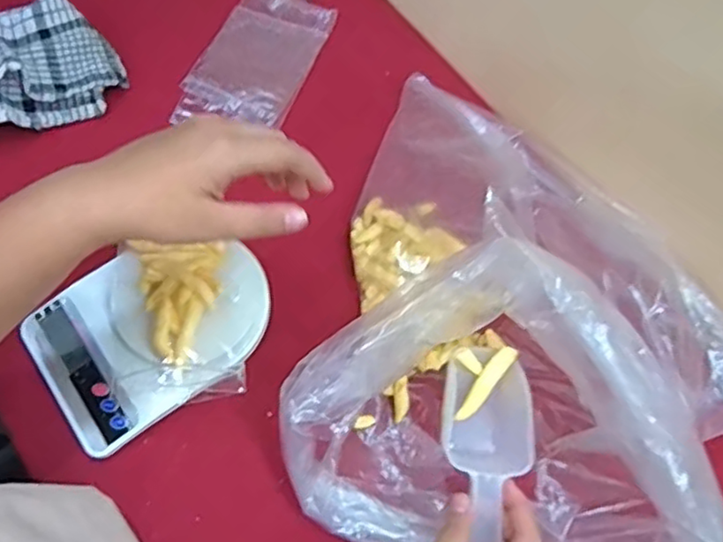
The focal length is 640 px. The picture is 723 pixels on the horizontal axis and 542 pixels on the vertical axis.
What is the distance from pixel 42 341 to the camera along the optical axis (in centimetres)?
47.4

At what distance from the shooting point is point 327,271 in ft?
1.720

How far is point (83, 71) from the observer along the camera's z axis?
1.850ft

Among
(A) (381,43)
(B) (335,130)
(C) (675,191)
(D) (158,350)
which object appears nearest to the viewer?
(D) (158,350)

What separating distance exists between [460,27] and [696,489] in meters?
0.610

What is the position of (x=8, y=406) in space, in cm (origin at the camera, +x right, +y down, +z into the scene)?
(-29.3, 11.3, 49.6)

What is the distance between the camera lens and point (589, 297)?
0.405 m

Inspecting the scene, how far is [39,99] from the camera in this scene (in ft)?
1.755

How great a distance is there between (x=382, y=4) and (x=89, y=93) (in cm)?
31.4

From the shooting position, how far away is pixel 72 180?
332 millimetres

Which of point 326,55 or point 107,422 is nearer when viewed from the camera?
point 107,422

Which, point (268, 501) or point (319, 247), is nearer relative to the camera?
point (268, 501)

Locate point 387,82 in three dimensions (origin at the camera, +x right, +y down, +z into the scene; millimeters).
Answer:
(22, -180, 621)

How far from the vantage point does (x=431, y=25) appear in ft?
2.709

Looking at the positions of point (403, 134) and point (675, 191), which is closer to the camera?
point (403, 134)

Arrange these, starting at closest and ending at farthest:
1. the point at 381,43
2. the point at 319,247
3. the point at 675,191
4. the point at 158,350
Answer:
the point at 158,350 → the point at 319,247 → the point at 381,43 → the point at 675,191

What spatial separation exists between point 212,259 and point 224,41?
0.866ft

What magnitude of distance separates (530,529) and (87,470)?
0.989ft

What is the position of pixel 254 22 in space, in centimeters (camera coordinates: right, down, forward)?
(-10.8, -24.8, 62.9)

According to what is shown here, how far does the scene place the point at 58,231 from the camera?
0.323m

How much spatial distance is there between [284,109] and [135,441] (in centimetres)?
32.3

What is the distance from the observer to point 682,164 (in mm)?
829

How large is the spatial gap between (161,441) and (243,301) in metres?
0.121
